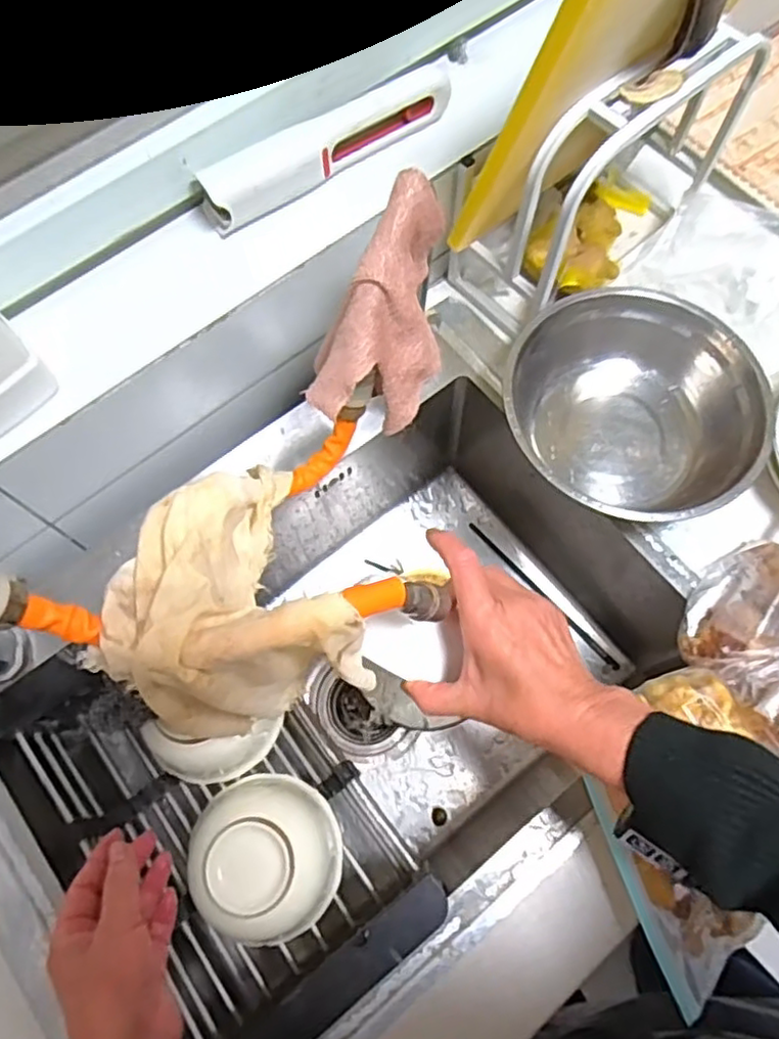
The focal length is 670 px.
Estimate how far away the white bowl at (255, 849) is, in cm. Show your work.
Edges: (264, 773), (264, 946)
Real span: about 14.5 cm
Span in pixels = 946 - 773 = 173 px
Distance from the camera = focal length * real span / span in pixels = 670 * 14.5 / 173 = 56.2 cm
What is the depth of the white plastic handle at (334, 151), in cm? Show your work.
Edges: (203, 209), (451, 84)
Real span: about 23.7 cm
Span in pixels = sqrt((451 - 203)^2 + (209 - 84)^2) = 278 px
Distance from the camera = focal length * real span / span in pixels = 670 * 23.7 / 278 = 57.1 cm
